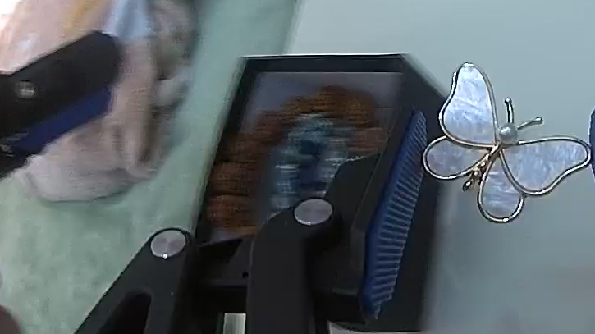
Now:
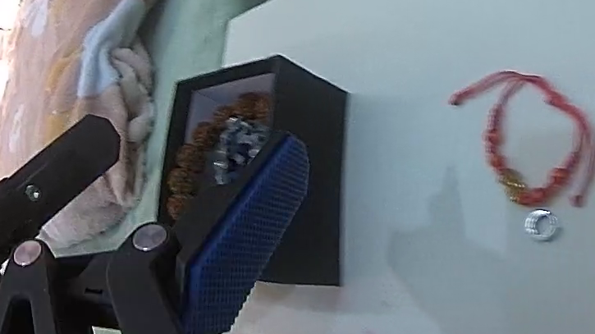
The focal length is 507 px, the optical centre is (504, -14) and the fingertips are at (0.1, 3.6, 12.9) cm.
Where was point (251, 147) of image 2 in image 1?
[329, 149]
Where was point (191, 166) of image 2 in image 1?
[249, 163]
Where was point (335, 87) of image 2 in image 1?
[439, 96]
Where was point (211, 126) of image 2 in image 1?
[280, 119]
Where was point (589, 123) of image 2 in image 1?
out of view
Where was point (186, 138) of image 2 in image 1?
[245, 126]
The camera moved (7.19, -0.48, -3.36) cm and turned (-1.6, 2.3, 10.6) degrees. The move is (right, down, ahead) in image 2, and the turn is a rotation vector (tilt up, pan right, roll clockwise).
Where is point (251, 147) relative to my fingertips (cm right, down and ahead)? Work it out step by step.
Same point in image 1: (329, 149)
Lens distortion: too large to triangulate
Depth by eye ~ 25.8 cm
Right of the camera ~ -14.8 cm
Down from the camera ~ 9.4 cm
From the fingertips = (right, down, depth) - fingertips = (-14.8, 9.4, 25.8) - (0.1, 3.6, 12.9) = (-14.9, 5.8, 12.9) cm
Between the fingers? no
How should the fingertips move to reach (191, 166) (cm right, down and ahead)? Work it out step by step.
Same point in image 1: (249, 163)
Lens distortion: too large to triangulate
Depth by eye ~ 24.6 cm
Right of the camera ~ -18.7 cm
Down from the camera ~ 10.8 cm
From the fingertips = (right, down, depth) - fingertips = (-18.7, 10.8, 24.6) - (0.1, 3.6, 12.9) = (-18.8, 7.2, 11.7) cm
Between the fingers? no
